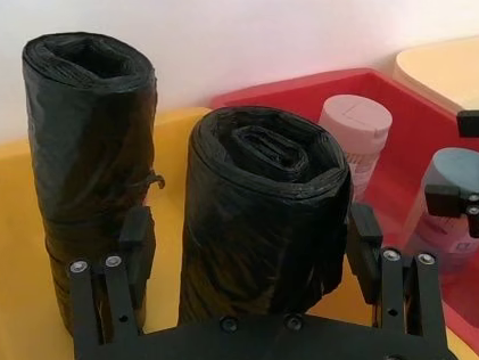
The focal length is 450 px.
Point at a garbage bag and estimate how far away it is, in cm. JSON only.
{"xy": [90, 83], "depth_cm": 15.7}
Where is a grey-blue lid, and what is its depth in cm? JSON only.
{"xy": [477, 173], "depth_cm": 27.9}
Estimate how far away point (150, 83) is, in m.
0.172
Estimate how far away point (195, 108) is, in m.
0.342
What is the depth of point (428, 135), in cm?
38.9
